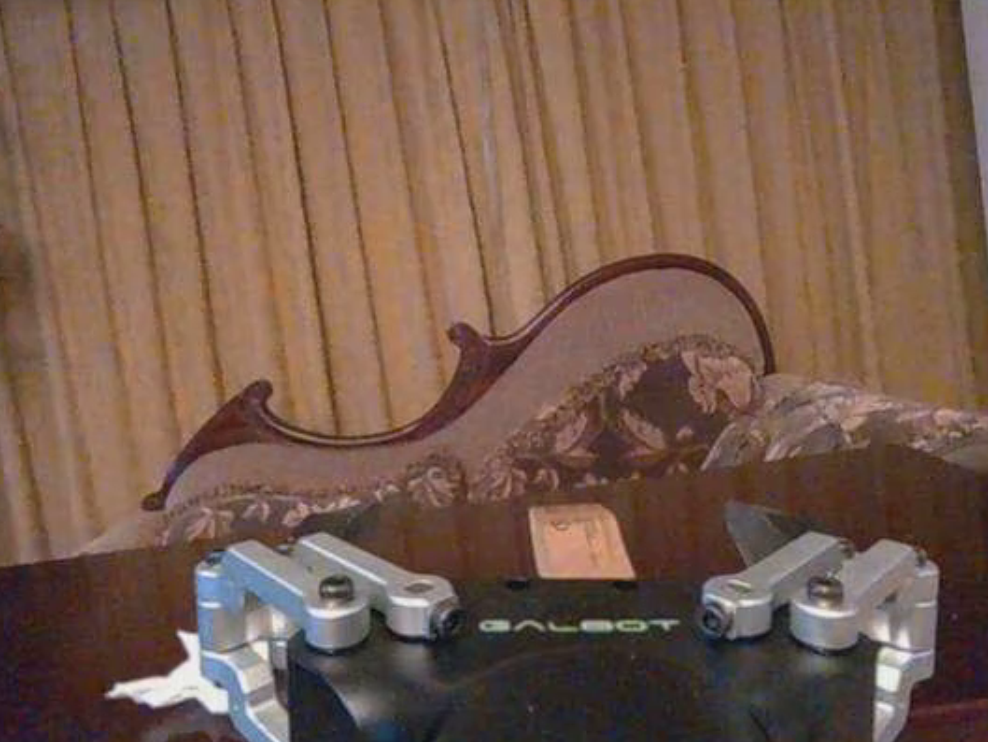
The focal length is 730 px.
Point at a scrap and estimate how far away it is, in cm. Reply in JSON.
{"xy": [581, 548], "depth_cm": 50.8}
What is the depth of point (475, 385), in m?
1.960
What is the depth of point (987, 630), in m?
0.400
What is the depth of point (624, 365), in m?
1.697
